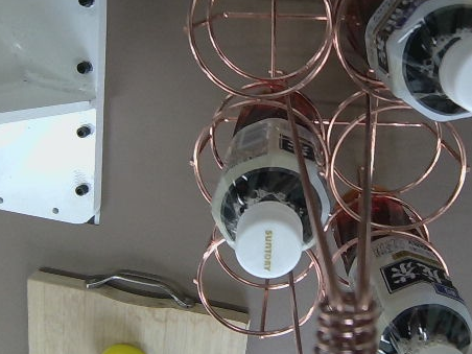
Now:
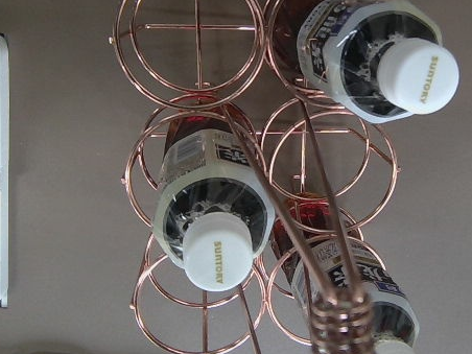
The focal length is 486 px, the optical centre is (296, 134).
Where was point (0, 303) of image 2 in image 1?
[93, 219]
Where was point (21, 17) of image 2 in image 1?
out of view
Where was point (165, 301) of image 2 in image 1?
hidden
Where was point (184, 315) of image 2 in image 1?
hidden
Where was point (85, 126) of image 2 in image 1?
[172, 50]
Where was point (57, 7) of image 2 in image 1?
out of view
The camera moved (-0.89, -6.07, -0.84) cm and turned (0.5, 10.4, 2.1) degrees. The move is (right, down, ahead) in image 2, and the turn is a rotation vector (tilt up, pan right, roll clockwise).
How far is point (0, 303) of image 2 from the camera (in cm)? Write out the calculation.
Same point in image 1: (93, 219)
Lens distortion: small
With the camera's turn undone = (93, 219) rotated by (-0.5, -10.4, -2.1) degrees = (-17, 242)
Shift in y = 242 - 303 = -61 px
Pixels from centre = 242 - 134 = 108 px
Depth = (focal length * move down - pixels from centre * move ahead) / shift = (486 * (-6.07) - 108 * (-0.84)) / (-61) = (-2950.02 - (-90.72)) / (-61) = -2859.3 / (-61) = 46.9 cm
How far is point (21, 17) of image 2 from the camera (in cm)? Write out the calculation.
Same point in image 1: out of view, so can't triangulate
Depth: about 39.6 cm
